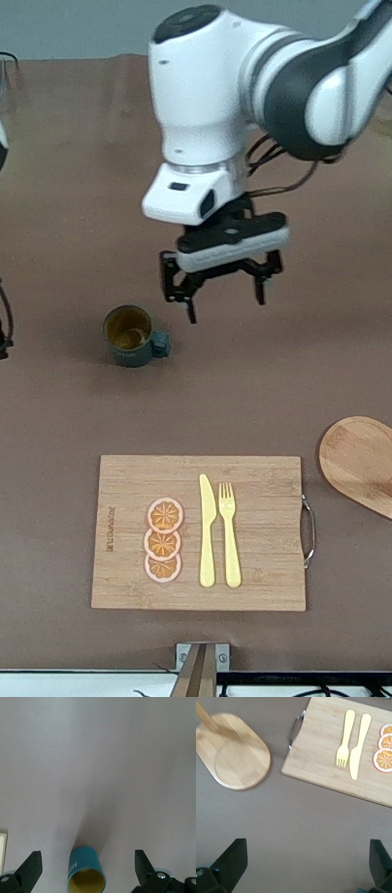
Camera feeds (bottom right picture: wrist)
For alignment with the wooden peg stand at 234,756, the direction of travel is left.
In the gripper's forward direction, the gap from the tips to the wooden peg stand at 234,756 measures 33 cm.
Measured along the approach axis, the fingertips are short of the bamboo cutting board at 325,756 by 32 cm.
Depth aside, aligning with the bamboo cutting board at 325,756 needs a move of 2 cm to the right and 7 cm up.
